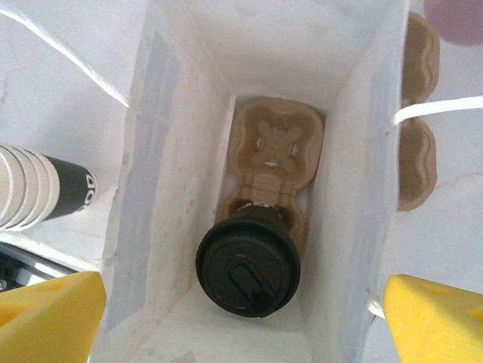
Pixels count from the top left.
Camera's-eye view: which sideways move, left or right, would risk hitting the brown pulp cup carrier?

right

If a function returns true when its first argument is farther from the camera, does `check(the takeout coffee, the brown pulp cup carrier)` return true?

no

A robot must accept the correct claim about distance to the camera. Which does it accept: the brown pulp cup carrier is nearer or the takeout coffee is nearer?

the takeout coffee is nearer

